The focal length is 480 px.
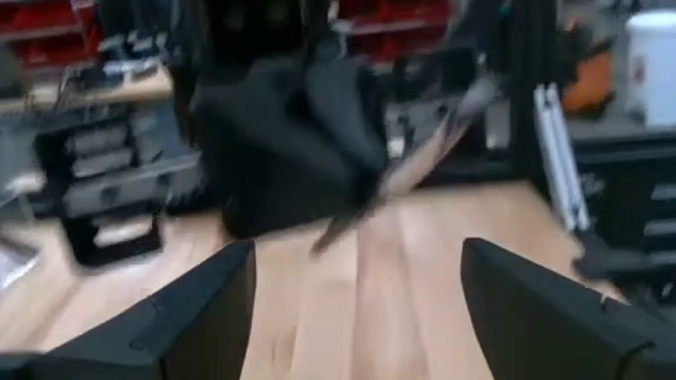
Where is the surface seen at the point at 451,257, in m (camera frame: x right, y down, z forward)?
(0.100, 0.060, 0.427)

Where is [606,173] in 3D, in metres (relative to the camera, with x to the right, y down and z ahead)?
(0.294, -0.019, 0.529)

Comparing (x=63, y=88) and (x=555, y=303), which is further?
(x=63, y=88)

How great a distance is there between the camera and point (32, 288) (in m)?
0.455

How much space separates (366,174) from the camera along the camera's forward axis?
0.130 metres

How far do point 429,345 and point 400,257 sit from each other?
11.2 cm

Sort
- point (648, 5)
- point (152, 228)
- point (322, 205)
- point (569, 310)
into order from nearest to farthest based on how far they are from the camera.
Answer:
point (569, 310)
point (322, 205)
point (152, 228)
point (648, 5)

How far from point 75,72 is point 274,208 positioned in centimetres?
207.2

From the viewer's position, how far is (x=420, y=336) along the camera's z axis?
1.128 ft

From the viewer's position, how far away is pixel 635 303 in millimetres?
352

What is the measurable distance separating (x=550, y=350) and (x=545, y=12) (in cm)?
47.2

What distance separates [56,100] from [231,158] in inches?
75.36

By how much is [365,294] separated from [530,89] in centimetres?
28.2

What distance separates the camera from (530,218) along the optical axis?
0.474 metres

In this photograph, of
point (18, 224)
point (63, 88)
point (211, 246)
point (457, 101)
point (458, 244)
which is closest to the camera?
point (457, 101)

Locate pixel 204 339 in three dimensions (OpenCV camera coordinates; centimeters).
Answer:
(-2.0, 2.3, 7.2)

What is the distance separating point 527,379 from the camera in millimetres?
82

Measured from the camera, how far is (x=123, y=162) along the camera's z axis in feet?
0.591

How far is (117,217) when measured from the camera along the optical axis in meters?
0.181

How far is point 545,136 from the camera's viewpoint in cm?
48.9

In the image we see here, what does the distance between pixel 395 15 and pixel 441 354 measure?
3867 millimetres

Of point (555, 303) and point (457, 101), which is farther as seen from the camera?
point (457, 101)

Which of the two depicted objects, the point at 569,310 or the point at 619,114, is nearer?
the point at 569,310
